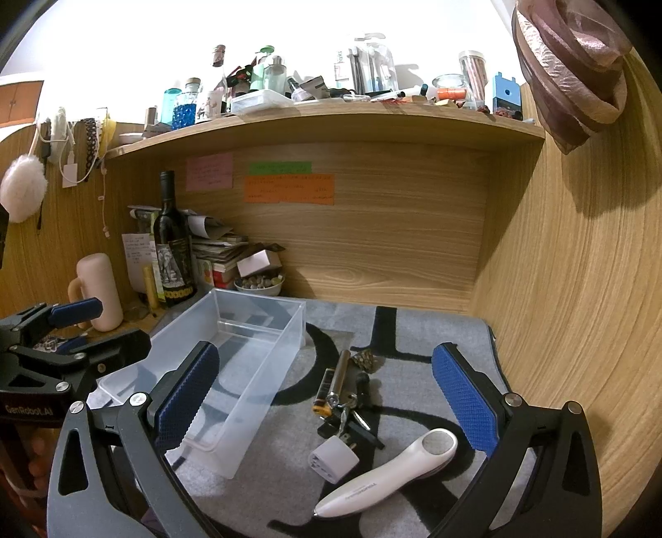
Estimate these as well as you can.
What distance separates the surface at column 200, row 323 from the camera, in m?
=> 0.364 meters
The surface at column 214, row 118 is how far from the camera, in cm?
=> 32.3 centimeters
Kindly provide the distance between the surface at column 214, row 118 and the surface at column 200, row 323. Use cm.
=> 32.6 centimeters
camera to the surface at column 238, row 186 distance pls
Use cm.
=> 54.4 centimeters
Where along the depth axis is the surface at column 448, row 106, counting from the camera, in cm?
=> 22.3 centimeters
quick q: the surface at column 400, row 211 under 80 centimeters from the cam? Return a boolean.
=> True
